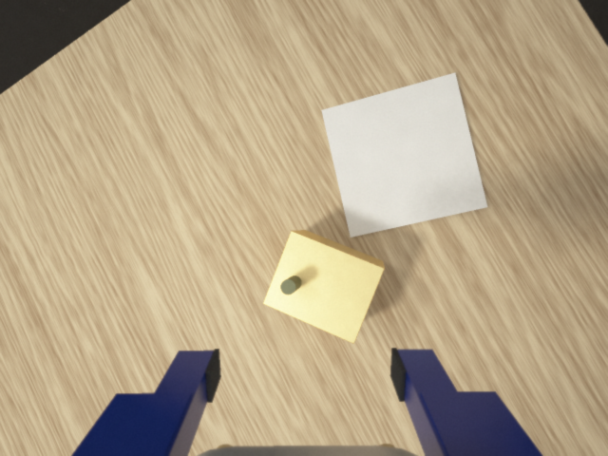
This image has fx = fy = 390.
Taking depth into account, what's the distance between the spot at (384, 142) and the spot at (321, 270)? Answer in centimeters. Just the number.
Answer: 12.2
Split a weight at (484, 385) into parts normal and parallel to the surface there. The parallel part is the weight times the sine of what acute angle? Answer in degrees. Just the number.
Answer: 0
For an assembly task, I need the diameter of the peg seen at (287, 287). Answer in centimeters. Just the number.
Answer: 1.0
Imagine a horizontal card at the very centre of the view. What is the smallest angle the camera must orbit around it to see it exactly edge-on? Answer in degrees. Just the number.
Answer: 80
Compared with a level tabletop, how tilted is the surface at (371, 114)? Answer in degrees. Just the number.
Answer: 0
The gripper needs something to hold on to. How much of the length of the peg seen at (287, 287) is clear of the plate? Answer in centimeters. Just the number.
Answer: 2.2
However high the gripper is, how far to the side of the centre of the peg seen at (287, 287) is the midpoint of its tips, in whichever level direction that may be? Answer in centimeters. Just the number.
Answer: 3.2
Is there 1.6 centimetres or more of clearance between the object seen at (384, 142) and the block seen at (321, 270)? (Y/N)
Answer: N.
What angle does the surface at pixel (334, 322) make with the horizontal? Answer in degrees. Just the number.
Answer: 0
